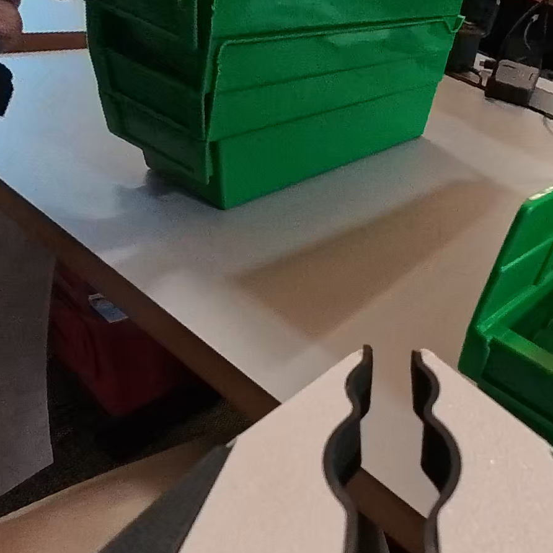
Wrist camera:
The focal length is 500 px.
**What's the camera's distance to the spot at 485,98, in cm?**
67.7 cm

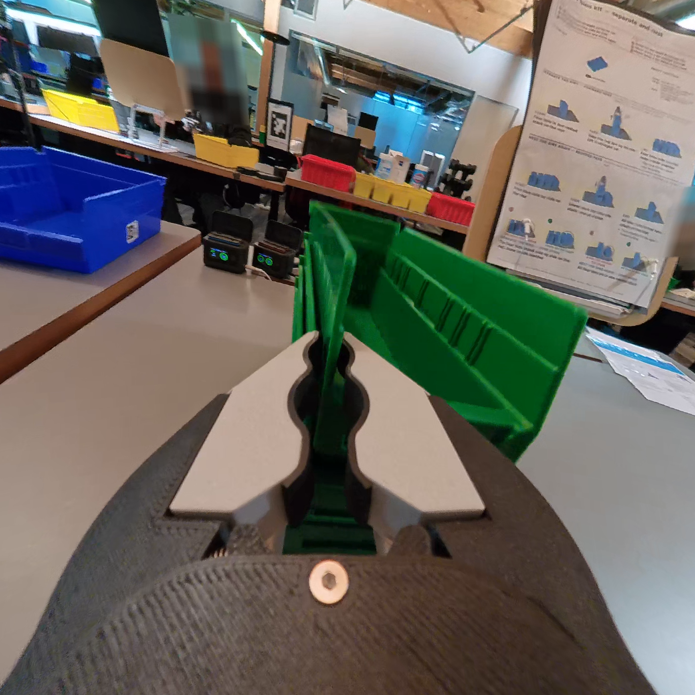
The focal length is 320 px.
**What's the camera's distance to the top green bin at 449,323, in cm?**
22.3 cm

